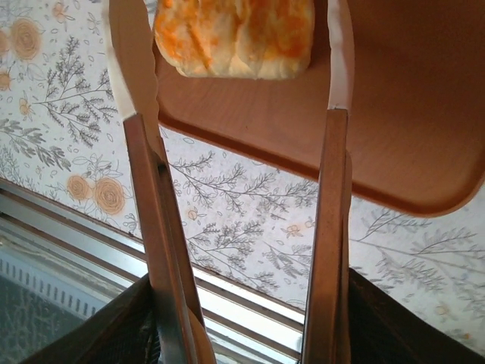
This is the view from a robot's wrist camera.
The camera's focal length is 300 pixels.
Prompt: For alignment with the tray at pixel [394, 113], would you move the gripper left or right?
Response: right

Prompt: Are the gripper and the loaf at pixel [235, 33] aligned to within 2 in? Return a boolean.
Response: False

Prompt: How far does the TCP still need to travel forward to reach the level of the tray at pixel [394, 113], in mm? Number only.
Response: 140

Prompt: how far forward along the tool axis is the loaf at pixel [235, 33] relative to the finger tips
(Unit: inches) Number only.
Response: 5.6

